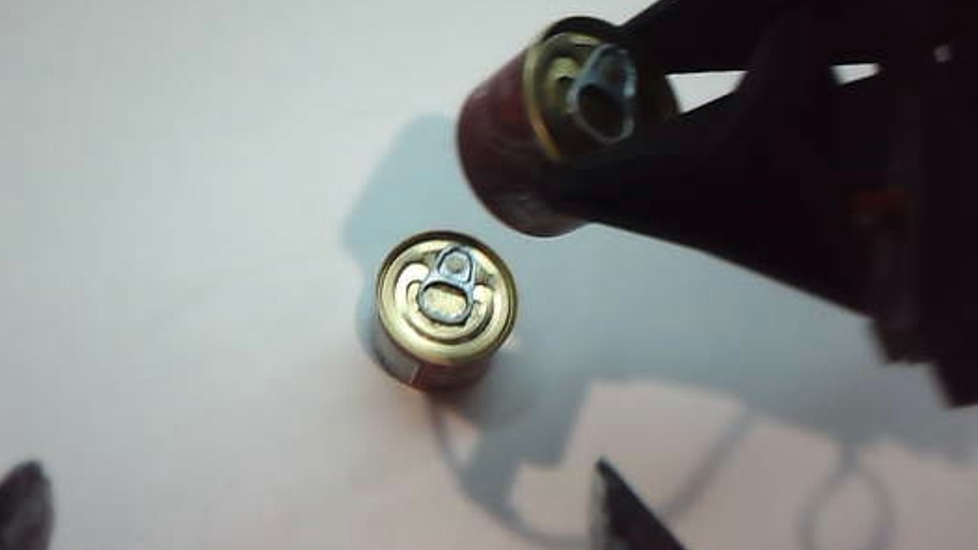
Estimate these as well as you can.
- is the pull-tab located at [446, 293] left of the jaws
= nope
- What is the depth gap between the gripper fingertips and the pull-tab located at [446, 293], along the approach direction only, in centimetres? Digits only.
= 18.5
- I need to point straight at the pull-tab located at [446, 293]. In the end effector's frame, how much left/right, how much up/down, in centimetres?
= right 2.5, down 11.7
